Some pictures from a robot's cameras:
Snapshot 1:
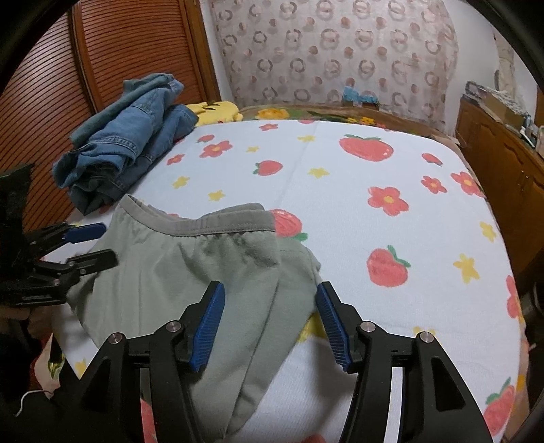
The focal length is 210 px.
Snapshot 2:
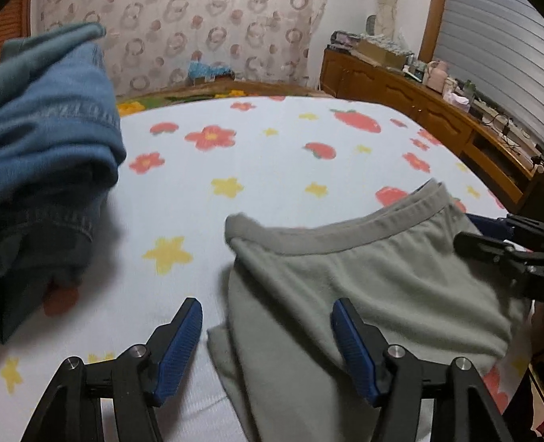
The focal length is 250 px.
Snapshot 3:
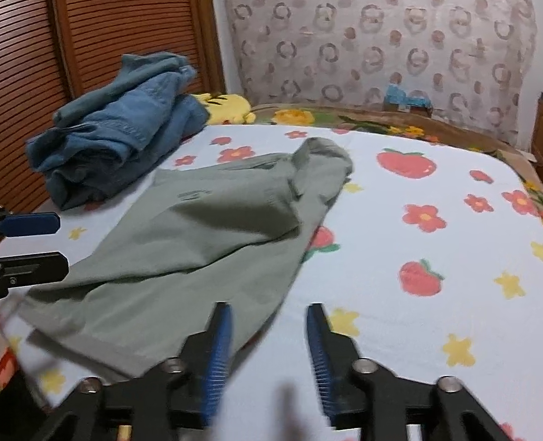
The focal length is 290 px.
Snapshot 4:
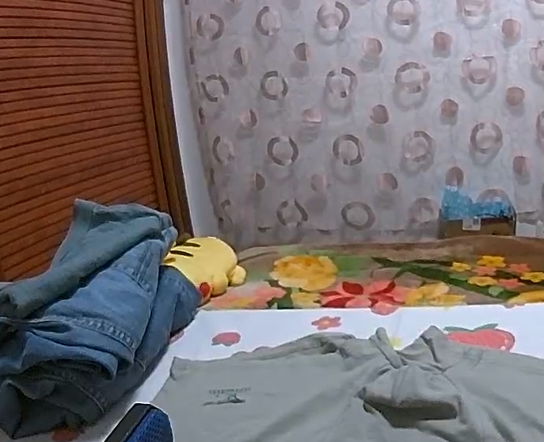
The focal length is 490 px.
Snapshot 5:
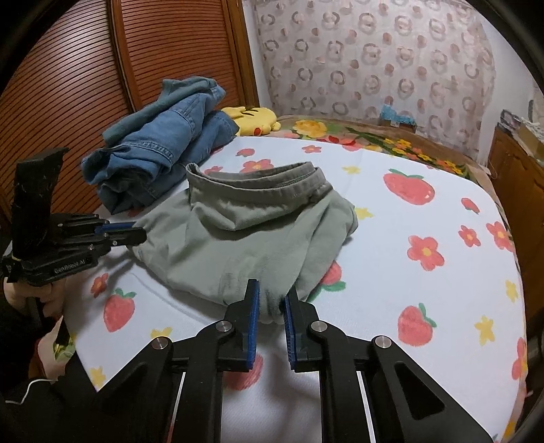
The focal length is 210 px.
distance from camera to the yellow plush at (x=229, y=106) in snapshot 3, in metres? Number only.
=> 1.164
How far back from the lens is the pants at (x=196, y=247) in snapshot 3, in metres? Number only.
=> 0.205
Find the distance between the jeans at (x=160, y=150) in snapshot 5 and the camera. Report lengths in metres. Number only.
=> 0.229
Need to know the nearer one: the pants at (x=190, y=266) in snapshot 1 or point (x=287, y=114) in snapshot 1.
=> pants at (x=190, y=266) in snapshot 1
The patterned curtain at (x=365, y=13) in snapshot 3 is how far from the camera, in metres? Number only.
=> 1.471
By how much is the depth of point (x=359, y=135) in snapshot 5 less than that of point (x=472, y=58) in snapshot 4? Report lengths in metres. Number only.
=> 0.855
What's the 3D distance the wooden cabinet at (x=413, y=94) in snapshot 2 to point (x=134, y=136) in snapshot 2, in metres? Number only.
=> 1.513
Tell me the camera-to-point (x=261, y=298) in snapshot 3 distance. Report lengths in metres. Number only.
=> 0.173
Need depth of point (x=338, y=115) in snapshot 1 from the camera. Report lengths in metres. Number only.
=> 1.053
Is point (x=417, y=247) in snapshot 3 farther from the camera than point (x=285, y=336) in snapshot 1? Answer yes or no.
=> Yes.
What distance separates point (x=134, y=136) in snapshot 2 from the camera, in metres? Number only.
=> 0.229
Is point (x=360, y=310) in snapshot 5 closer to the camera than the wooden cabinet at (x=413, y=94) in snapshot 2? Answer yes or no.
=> Yes.
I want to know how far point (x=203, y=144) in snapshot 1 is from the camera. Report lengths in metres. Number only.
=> 0.313
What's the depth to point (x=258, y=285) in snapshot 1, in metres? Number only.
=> 0.122
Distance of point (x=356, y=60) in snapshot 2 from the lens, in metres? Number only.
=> 1.472
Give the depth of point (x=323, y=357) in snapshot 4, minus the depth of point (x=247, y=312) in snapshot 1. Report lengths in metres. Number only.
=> 0.326
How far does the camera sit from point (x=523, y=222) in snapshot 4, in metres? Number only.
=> 1.924
